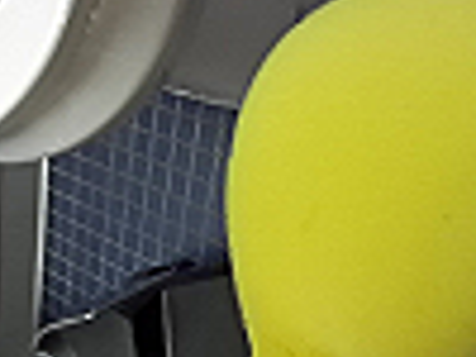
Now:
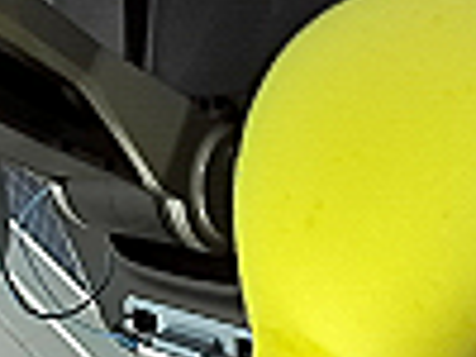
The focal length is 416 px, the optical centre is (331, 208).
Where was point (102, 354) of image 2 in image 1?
out of view
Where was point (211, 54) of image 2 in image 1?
out of view
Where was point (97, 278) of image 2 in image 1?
out of view
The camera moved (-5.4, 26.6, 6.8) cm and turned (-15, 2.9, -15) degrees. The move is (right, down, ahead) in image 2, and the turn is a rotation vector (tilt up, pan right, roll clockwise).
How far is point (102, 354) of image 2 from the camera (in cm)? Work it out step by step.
In image 1: out of view, so can't triangulate
Estimated depth ≈ 134.3 cm
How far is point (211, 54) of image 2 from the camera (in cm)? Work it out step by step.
In image 1: out of view, so can't triangulate
Estimated depth ≈ 44.1 cm
